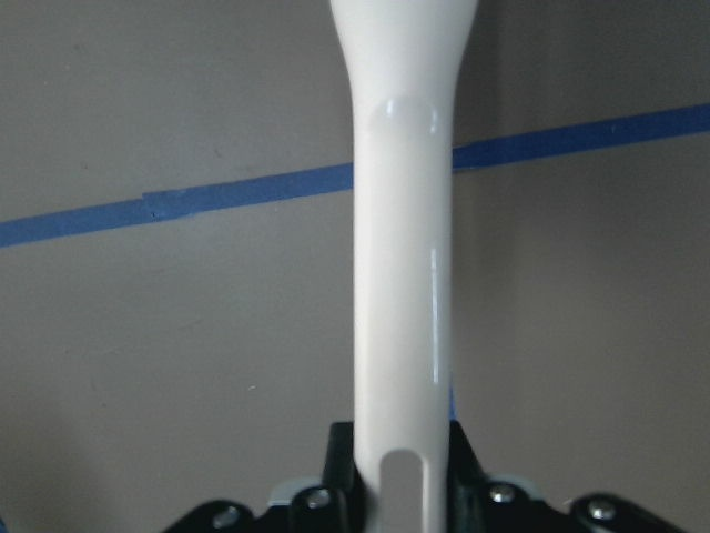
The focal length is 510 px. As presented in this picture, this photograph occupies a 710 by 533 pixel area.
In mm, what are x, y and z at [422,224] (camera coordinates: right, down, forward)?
(14, -9, 122)

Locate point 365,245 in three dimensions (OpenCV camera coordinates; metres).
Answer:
(0.001, -0.004, 0.126)

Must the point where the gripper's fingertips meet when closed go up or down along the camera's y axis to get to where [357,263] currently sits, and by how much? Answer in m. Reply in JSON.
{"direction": "up", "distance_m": 0.060}

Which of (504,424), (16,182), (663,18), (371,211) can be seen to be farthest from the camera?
(504,424)

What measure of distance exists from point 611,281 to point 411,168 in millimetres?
129

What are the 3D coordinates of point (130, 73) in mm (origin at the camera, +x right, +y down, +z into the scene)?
(-79, -64, 174)

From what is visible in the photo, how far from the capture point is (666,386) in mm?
232

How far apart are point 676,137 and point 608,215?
0.035 metres

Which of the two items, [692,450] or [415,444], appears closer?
[415,444]

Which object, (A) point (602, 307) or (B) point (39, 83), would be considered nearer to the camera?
(B) point (39, 83)

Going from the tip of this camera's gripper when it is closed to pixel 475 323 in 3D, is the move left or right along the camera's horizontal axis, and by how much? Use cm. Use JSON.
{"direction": "right", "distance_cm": 3.7}

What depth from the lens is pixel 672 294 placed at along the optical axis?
0.695ft

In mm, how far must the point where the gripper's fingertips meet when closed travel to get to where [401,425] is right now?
39

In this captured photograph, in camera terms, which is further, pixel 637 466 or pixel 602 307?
pixel 637 466

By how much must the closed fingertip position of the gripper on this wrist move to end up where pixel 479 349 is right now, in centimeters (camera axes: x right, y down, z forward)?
(4.0, -2.3, 6.3)

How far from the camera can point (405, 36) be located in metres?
0.119

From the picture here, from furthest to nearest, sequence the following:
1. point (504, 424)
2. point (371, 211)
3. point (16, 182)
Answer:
1. point (504, 424)
2. point (16, 182)
3. point (371, 211)

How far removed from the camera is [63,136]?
183 millimetres

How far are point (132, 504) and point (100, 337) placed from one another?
101mm

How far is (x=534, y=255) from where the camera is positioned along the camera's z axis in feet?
0.669

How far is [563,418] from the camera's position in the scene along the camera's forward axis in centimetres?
23.9

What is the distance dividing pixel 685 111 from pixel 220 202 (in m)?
0.171

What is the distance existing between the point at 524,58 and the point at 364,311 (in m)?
0.108

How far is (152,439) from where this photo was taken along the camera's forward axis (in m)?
0.242

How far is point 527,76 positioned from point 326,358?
136 millimetres

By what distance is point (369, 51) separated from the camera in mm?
122

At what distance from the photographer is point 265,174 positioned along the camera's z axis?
0.621ft
